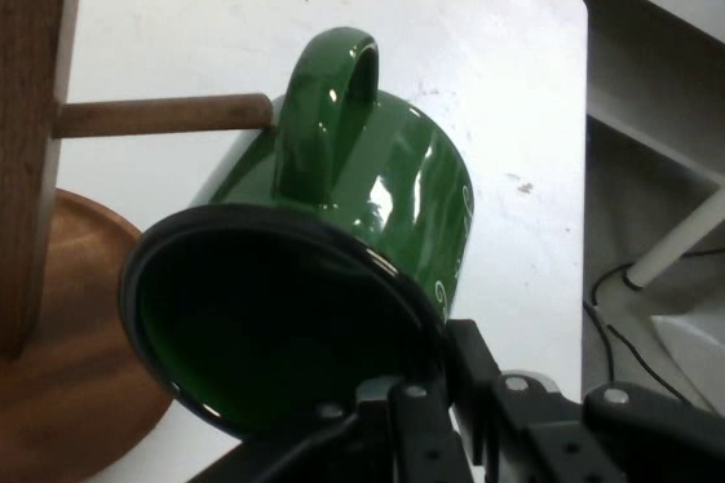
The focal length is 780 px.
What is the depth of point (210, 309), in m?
0.229
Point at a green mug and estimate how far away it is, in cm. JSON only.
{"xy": [301, 284], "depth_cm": 23.8}
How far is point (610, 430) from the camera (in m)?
0.144
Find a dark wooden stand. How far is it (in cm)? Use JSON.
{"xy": [25, 391], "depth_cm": 30.8}
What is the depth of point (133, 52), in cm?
45.5
